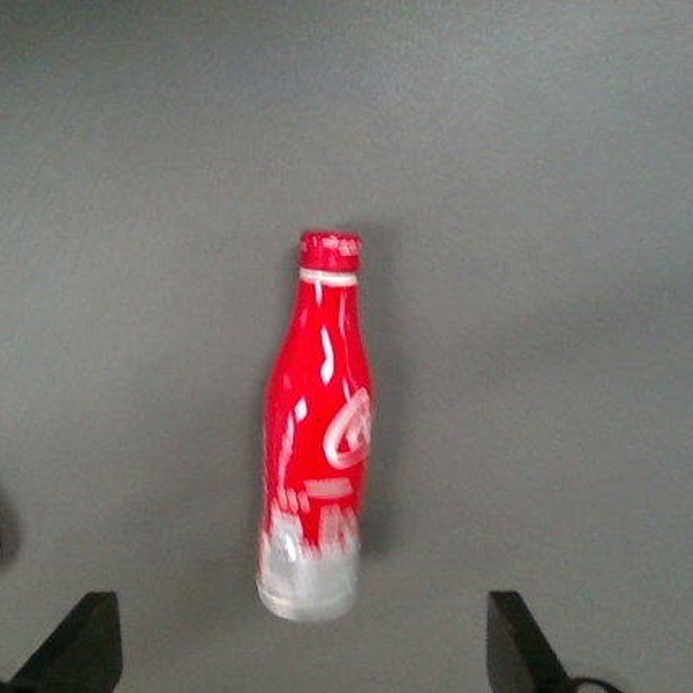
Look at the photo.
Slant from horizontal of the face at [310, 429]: 10°
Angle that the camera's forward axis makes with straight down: 12°
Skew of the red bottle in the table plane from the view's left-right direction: 86°
